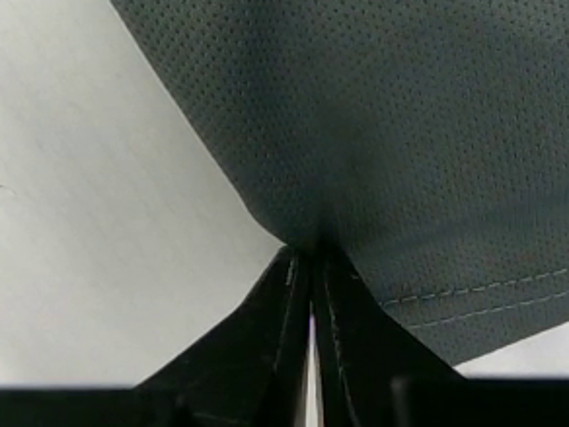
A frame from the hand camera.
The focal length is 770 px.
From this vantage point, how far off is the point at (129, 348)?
164mm.
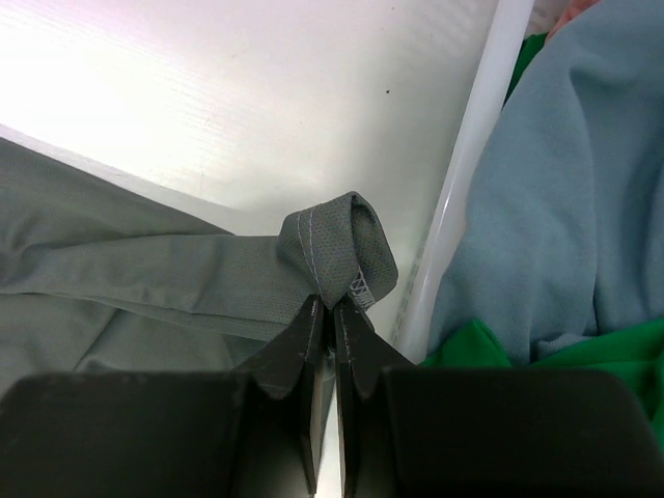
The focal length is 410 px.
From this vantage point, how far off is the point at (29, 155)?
223mm.
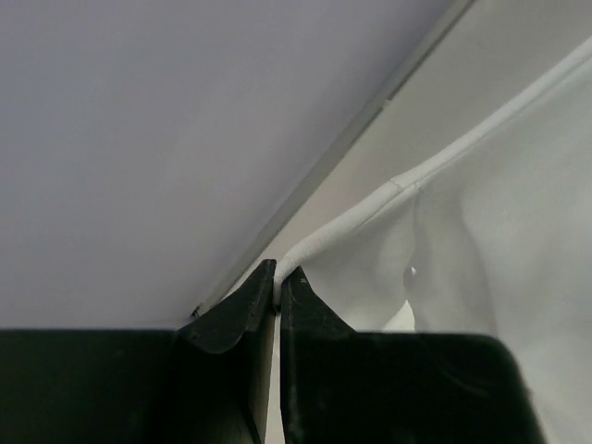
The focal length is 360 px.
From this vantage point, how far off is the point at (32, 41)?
245mm.
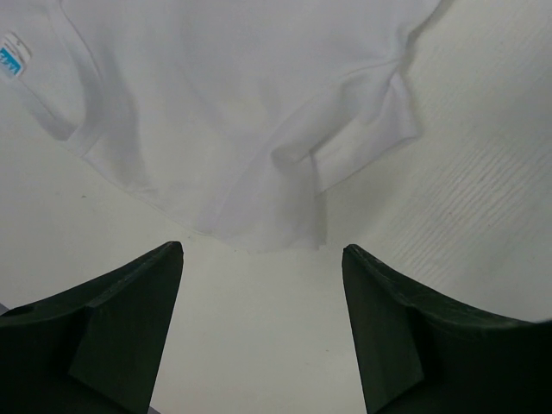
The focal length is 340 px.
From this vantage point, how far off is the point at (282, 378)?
303mm.
